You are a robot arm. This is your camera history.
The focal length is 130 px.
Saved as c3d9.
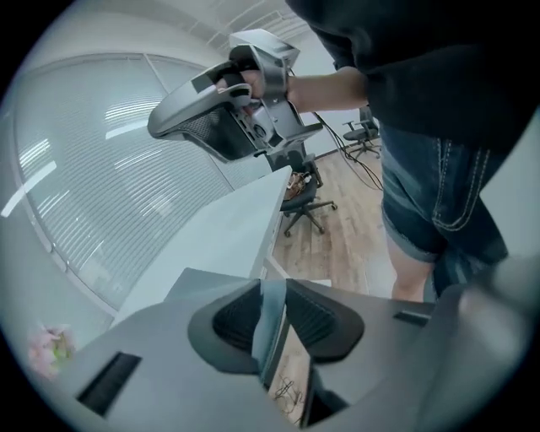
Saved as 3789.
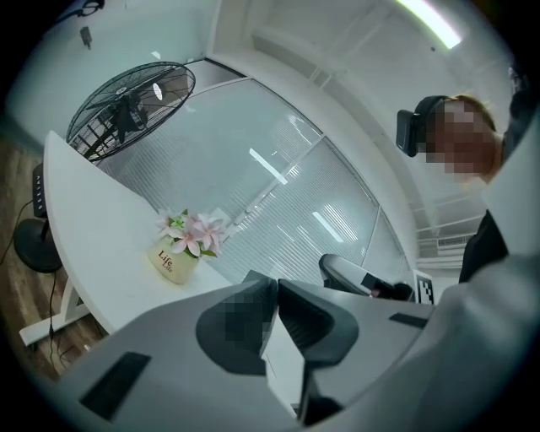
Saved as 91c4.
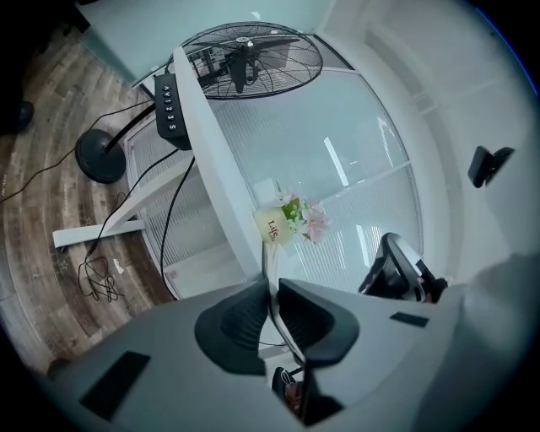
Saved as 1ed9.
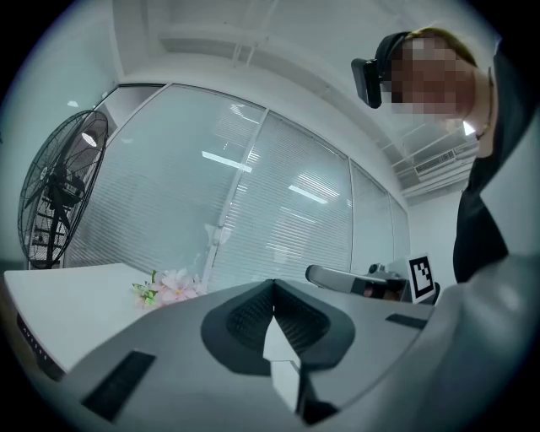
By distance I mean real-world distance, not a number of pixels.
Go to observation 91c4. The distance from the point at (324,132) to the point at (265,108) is 43.5 cm.
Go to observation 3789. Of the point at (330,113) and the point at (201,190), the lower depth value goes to the point at (201,190).
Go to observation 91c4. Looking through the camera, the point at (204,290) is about 75.1 cm away.
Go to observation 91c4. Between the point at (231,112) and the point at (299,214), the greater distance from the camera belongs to the point at (231,112).
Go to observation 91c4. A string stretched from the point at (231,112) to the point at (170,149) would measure 47.9 cm.
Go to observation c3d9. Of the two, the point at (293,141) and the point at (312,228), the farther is the point at (312,228).
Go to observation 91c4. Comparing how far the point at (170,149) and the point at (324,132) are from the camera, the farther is the point at (324,132).
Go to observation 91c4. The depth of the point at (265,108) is 70.9 cm.
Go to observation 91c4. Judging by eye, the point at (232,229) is 11.8 cm from the camera.
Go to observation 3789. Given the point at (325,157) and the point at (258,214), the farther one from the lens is the point at (325,157).
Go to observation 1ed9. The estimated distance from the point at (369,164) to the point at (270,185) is 172.3 cm.
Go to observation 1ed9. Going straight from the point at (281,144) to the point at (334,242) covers 92.1 cm.
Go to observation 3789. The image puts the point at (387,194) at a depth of 143.5 cm.
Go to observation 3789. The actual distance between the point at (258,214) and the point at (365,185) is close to 128.6 cm.
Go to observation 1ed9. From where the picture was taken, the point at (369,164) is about 152.4 cm away.
